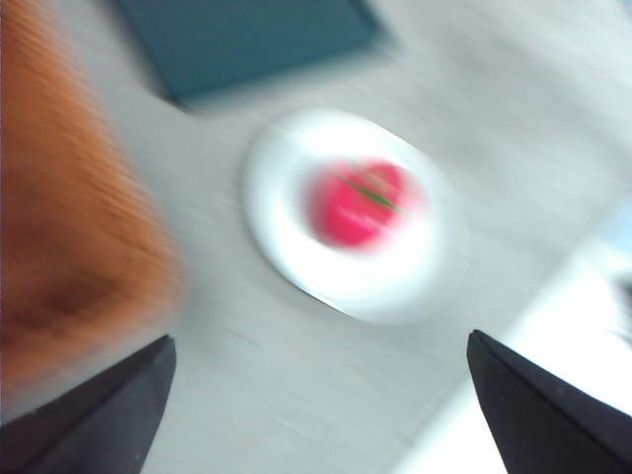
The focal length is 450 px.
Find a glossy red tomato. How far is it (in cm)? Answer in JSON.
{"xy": [356, 202], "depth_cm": 36.2}
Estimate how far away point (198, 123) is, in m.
0.369
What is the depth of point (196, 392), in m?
0.296
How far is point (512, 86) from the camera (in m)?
0.576
